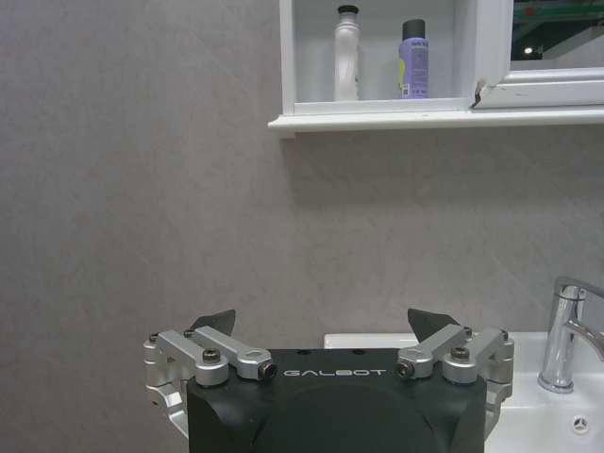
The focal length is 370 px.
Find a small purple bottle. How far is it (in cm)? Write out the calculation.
Position in the image: (413, 47)
Opposite edges: (413, 20), (413, 98)
Size in the image = 98 - 20 = 78 px
Real size ≈ 11.9 cm
Distance from the camera = focal length * real size / size in the image = 370 * 11.9 / 78 = 56.4 cm
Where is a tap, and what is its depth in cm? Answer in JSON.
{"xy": [567, 326], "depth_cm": 58.8}
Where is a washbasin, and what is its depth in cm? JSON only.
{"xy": [542, 420], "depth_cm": 58.2}
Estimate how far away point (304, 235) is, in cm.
68.5
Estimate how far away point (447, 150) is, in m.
0.65
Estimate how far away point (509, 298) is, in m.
0.68
